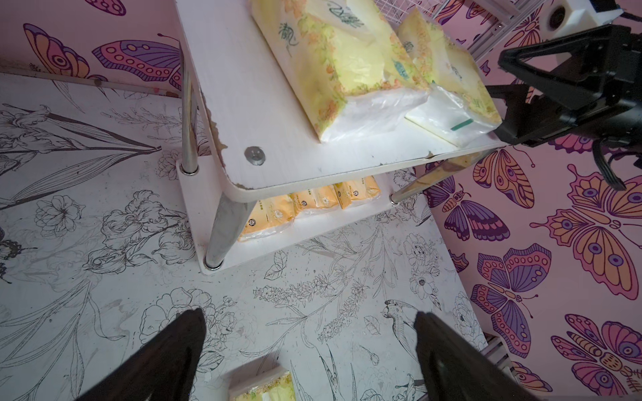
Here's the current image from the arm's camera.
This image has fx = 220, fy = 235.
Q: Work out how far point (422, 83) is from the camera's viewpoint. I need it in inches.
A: Its depth is about 6.7 in.
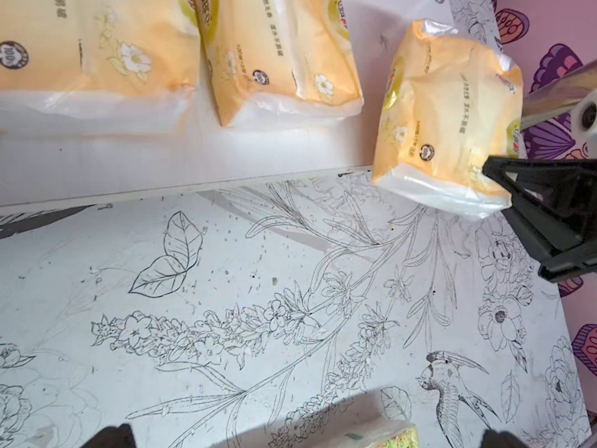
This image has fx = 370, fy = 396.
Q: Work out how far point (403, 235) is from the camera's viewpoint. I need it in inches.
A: Its depth is about 15.9 in.
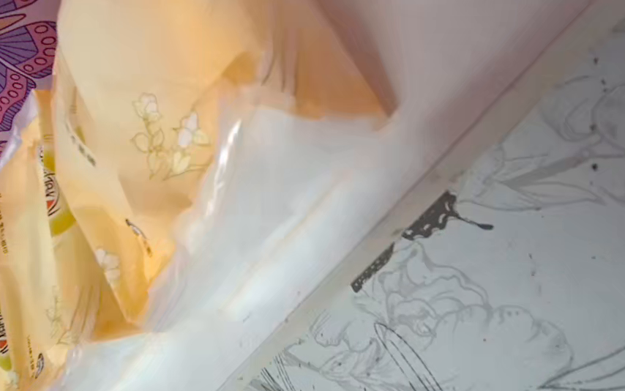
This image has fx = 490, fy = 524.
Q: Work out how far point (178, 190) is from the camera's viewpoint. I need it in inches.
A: Its depth is about 4.8 in.
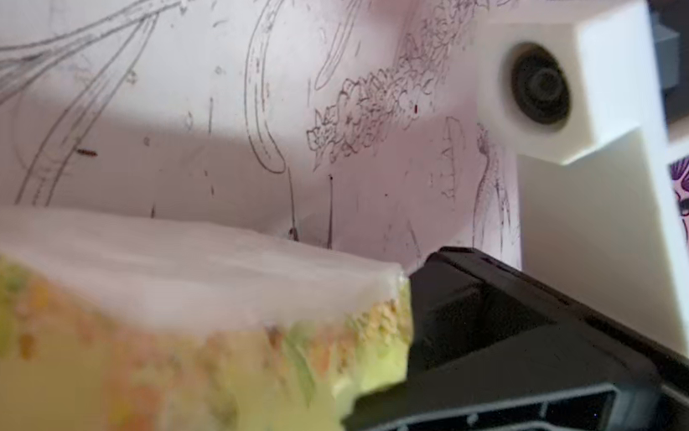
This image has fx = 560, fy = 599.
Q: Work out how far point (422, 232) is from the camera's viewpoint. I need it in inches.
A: Its depth is about 10.6 in.
